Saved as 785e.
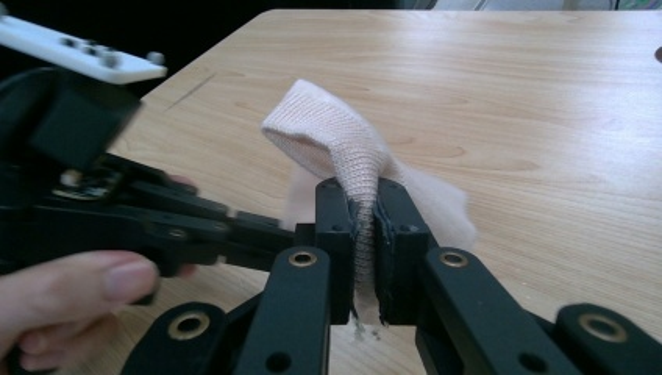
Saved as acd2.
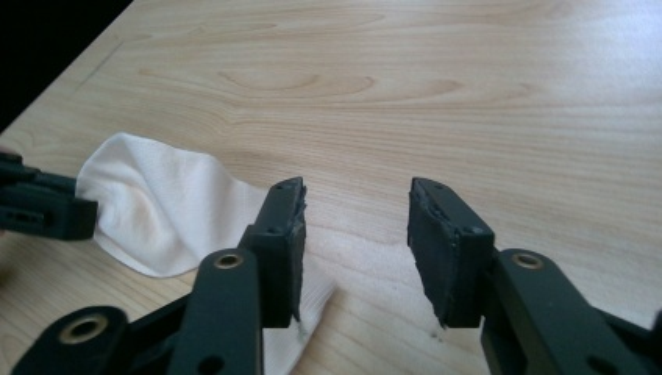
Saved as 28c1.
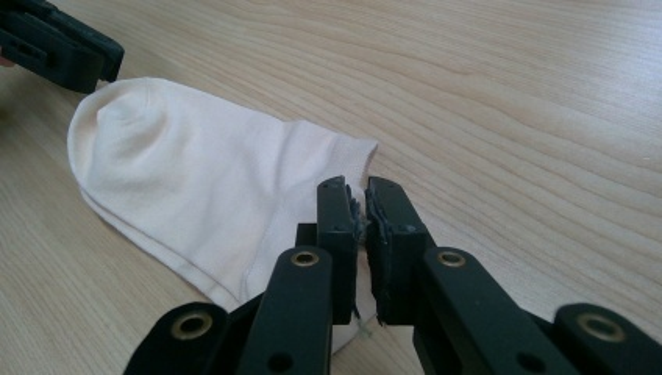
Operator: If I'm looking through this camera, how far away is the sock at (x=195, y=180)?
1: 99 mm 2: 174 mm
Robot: 2: 174 mm
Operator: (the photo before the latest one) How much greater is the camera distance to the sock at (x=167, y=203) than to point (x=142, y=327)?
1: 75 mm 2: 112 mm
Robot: 2: 112 mm
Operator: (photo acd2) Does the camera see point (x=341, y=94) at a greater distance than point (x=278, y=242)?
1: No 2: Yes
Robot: 2: Yes
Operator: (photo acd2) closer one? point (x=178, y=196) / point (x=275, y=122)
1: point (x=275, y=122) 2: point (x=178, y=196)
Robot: 2: point (x=178, y=196)
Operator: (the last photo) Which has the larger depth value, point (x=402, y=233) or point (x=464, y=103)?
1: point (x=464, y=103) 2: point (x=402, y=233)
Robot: 1: point (x=464, y=103)
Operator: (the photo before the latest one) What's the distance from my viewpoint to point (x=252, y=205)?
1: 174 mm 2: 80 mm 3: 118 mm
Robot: 1: 174 mm
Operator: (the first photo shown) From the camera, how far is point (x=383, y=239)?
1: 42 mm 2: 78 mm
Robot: 2: 78 mm
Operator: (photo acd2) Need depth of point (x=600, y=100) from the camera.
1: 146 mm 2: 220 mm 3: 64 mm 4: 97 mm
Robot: 1: 146 mm
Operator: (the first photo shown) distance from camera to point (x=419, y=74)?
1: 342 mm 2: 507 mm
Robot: 1: 342 mm
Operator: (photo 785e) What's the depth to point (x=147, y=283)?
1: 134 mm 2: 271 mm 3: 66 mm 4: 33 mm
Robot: 1: 134 mm
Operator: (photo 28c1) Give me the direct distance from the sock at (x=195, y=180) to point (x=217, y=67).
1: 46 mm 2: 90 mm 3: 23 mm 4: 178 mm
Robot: 2: 90 mm
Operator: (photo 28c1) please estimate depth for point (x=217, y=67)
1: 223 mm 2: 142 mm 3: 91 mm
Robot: 1: 223 mm
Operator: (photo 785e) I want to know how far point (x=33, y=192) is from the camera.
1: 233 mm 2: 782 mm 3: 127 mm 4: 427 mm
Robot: 3: 127 mm
